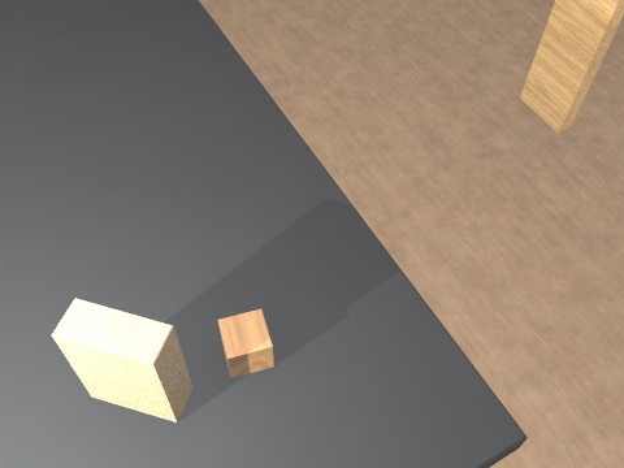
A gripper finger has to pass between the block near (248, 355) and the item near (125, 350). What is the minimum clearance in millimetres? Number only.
31
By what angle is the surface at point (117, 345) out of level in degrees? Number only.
1
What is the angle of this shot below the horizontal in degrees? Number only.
53
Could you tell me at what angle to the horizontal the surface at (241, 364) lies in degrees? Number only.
90
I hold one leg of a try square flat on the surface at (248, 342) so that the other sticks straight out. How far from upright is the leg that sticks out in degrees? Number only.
0
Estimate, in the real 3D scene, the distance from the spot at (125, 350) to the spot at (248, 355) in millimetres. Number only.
109
